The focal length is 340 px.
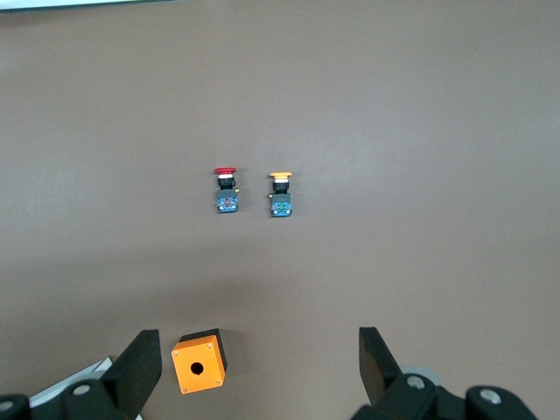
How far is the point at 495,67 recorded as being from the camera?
0.607 metres

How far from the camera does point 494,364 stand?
637 mm

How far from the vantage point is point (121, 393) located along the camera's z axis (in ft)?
0.376

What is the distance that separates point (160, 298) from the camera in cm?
62.5

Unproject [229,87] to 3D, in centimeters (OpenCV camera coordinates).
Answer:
(-9.4, -22.1, 60.5)

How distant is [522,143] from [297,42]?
1.482ft

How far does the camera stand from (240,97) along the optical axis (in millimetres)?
606

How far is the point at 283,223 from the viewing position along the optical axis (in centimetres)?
62.0

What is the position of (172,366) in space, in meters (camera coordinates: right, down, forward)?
(-0.205, 0.291, 0.632)

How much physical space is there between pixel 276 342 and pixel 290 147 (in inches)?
14.25

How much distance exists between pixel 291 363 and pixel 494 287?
0.407 meters

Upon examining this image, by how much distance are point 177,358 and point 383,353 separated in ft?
1.735

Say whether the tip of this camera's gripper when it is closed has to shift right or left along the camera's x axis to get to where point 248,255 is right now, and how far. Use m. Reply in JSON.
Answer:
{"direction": "left", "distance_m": 0.052}

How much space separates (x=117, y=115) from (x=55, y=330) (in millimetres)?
416

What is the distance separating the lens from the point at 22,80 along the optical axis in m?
0.601

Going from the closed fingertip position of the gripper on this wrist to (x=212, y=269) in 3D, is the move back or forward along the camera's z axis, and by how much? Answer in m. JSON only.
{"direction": "forward", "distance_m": 0.459}

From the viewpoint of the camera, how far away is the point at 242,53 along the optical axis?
0.602 m

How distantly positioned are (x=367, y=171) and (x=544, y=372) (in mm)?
513

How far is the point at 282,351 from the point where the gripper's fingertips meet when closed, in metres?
0.511

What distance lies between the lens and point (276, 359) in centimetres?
63.3

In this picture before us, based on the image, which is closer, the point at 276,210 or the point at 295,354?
the point at 276,210

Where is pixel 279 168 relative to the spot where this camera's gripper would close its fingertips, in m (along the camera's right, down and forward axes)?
(0.006, -0.137, 0.450)

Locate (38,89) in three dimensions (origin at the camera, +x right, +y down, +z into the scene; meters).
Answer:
(-0.438, -0.219, 0.602)

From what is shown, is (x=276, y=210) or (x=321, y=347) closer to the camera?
(x=276, y=210)
